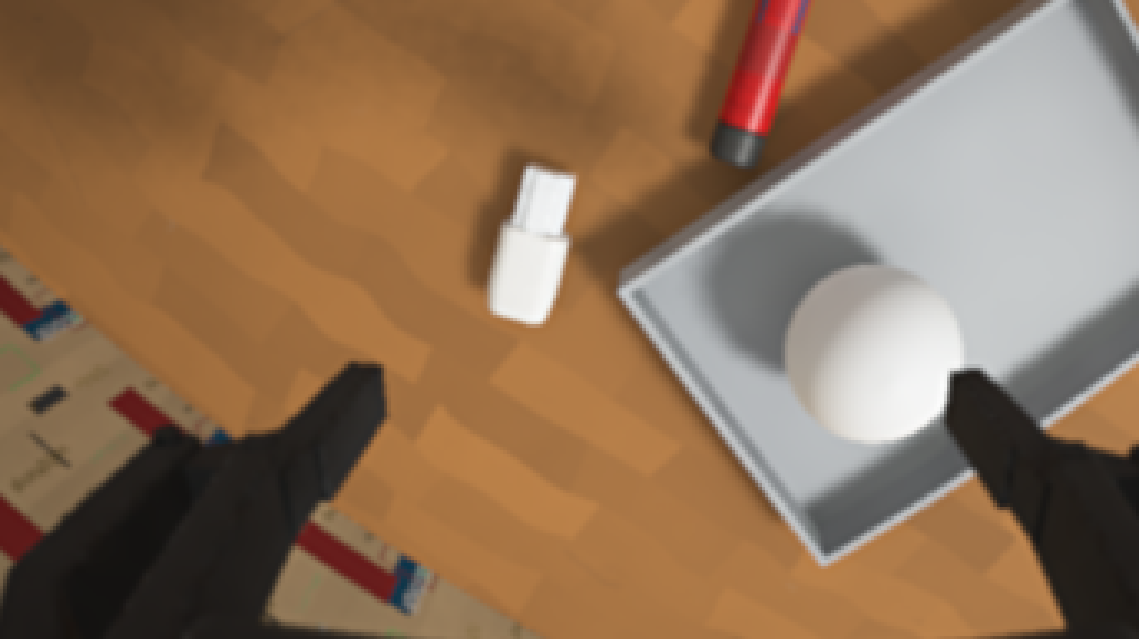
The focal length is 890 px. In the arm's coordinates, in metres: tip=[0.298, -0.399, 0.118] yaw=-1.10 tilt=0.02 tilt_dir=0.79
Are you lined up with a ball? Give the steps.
Ball: at (872, 352)
Where the gripper would land: (668, 272)
Error right in the picture ≈ 0.044 m
Error up in the picture ≈ -0.006 m
Picture right, in the arm's axes = (cos(yaw), sin(yaw)) = (cos(-1.10), sin(-1.10)) = (0.454, -0.891)
Picture up, in the arm's axes = (-sin(yaw), cos(yaw)) = (0.891, 0.454)
Move = error right × picture right + error up × picture up = 0.044 × (0.454, -0.891) + (-0.006) × (0.891, 0.454) = (0.015, -0.042) m
Goal = tip + move = (0.298, -0.399) + (0.015, -0.042) = (0.313, -0.441) m
Length of the move = √(0.015² + (-0.042)²) = 0.045 m
Lined up (within 0.02 m)? 0.045 ≥ 0.02, so no
